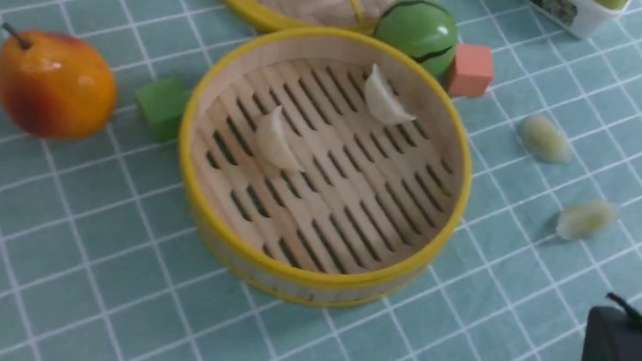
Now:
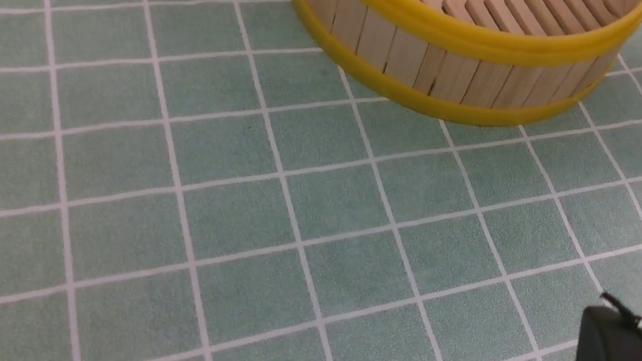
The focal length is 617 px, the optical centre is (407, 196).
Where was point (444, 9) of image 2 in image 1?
[315, 227]
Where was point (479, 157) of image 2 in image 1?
[355, 336]
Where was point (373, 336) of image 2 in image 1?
out of view
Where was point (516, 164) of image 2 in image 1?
[382, 334]
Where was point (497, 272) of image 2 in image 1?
out of view
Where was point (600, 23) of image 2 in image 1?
[435, 210]
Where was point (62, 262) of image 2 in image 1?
out of view
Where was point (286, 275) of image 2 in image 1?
out of view
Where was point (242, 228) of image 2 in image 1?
out of view
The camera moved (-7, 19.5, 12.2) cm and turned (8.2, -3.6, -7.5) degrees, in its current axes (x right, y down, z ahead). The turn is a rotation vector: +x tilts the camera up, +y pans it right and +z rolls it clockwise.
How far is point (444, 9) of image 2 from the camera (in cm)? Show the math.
In image 1: (315, 227)
Lens distortion: small
Without the rotation = (315, 227) rotated by (-8.2, 3.6, 7.5) degrees = (344, 306)
Shift in y = 306 − 9 = 297 px
Pixels from centre = 306 − 196 = 110 px
Depth = (focal length × move down − pixels from centre × move ahead) / shift = (617 × 19.5 − 110 × 12.2) / 297 = (12031.5 − 1342) / 297 = 10689.5 / 297 = 36.0 cm
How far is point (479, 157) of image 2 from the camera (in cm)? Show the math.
In image 1: (355, 336)
Lens distortion: small
Without the rotation = (355, 336) rotated by (-8.2, 3.6, 7.5) degrees = (368, 426)
Shift in y = 426 − 157 = 269 px
Pixels from centre = 426 − 196 = 230 px
Depth = (focal length × move down − pixels from centre × move ahead) / shift = (617 × 19.5 − 230 × 12.2) / 269 = (12031.5 − 2806) / 269 = 9225.5 / 269 = 34.3 cm
